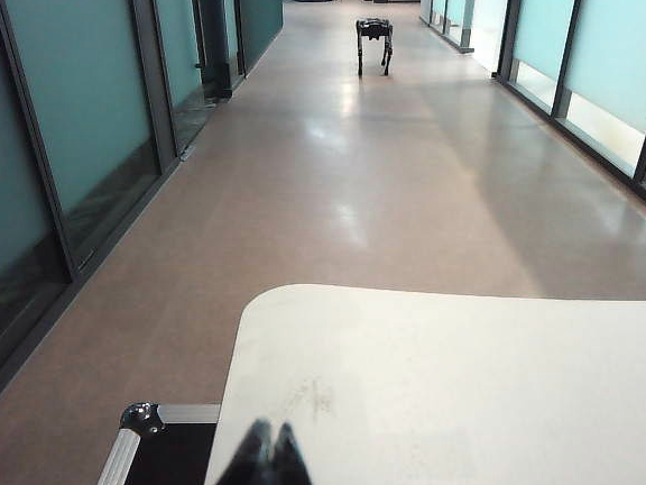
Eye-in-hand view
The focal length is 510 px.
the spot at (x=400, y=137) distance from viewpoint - 329.6 centimeters
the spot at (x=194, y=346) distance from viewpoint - 153.8 centimeters
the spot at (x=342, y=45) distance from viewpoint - 603.5 centimeters
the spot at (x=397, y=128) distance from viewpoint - 346.6 centimeters
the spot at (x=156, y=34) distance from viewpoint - 254.9 centimeters
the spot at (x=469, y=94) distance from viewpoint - 426.0 centimeters
